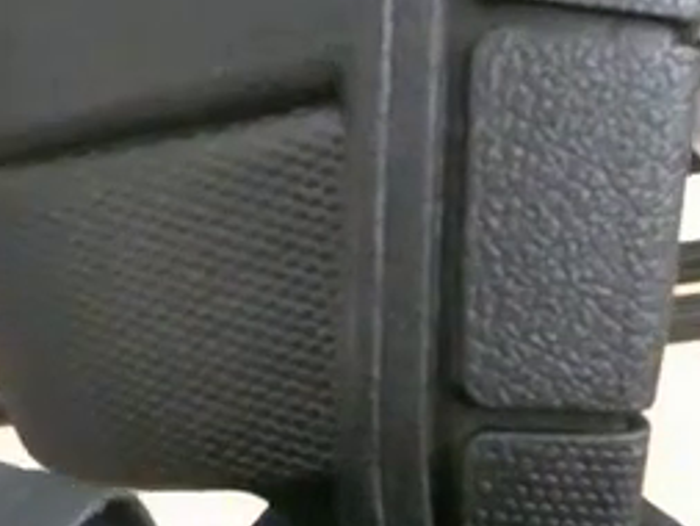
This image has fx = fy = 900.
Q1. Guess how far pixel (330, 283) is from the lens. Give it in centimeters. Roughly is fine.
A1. 6 centimeters

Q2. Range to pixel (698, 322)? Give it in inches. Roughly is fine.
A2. 20 inches

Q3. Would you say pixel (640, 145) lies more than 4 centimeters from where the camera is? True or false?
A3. True

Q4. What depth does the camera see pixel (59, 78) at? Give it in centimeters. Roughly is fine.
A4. 7 centimeters

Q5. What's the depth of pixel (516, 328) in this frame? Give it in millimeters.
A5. 62 millimeters

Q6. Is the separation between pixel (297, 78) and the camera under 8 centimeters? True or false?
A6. True

